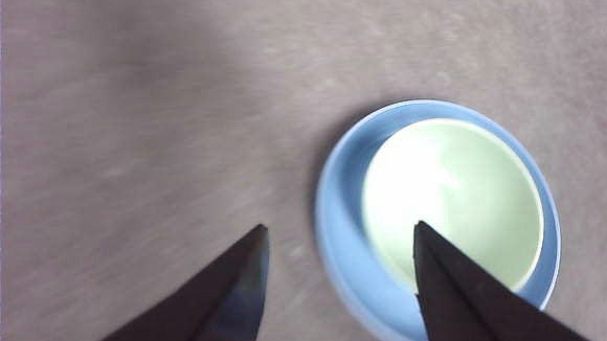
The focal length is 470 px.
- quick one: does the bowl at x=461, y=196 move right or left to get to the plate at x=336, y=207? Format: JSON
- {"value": "left"}
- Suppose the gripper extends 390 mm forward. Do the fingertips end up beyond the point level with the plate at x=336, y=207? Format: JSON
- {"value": true}
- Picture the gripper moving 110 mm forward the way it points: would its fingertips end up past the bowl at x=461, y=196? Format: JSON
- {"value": false}
